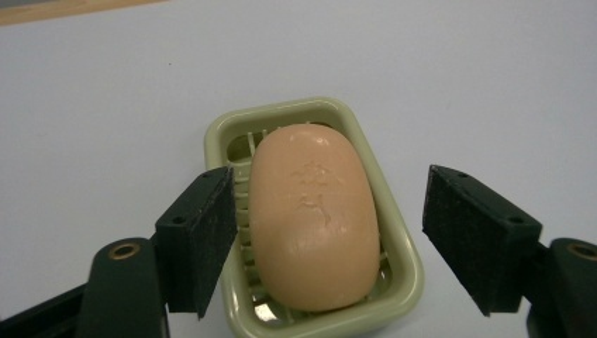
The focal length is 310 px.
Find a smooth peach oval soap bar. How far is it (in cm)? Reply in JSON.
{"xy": [311, 207], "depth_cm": 12.5}
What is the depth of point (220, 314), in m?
0.148
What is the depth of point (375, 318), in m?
0.121
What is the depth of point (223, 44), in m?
0.254
